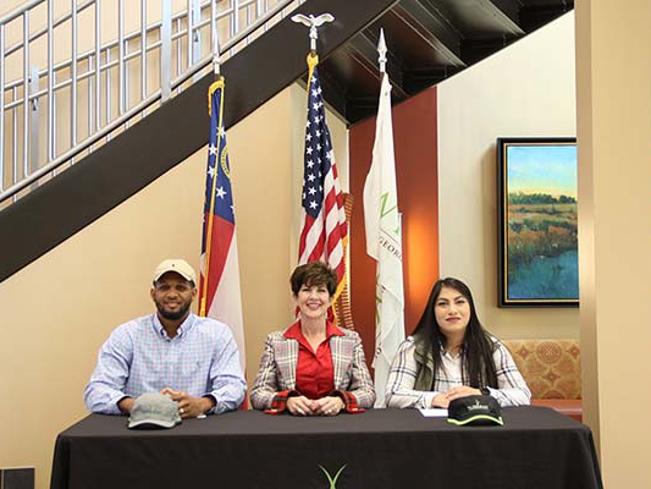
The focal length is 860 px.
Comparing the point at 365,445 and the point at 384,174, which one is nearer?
the point at 365,445

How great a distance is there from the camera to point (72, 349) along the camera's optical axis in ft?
15.3

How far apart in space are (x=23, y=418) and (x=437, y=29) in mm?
3279

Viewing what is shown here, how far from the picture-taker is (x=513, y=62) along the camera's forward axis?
7.03 m

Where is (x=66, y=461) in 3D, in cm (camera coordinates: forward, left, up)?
(284, 86, -72)

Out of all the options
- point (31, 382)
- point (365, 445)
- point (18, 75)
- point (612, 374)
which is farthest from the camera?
point (18, 75)

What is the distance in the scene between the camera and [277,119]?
191 inches

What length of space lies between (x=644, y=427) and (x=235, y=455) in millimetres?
1772

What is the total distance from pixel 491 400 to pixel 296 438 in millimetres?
711

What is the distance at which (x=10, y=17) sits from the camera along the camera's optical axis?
462 centimetres

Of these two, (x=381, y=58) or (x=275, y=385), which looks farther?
(x=381, y=58)

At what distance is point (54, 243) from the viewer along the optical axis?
4.65 metres

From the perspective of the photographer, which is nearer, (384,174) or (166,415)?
(166,415)

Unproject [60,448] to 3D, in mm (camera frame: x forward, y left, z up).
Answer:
(2816, 869, -667)

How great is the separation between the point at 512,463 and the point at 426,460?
289 mm

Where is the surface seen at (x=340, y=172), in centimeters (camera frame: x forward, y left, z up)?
(658, -11, 54)

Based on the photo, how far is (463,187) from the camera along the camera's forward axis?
6.98 m

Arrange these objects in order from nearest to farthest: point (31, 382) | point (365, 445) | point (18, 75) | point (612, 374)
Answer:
point (365, 445) → point (612, 374) → point (31, 382) → point (18, 75)

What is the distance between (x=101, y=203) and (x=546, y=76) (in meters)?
3.96

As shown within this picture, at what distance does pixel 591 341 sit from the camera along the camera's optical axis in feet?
12.0

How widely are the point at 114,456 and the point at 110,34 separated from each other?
414 centimetres

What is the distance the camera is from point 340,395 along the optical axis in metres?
3.36

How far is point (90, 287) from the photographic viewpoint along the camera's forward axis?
4.70 metres
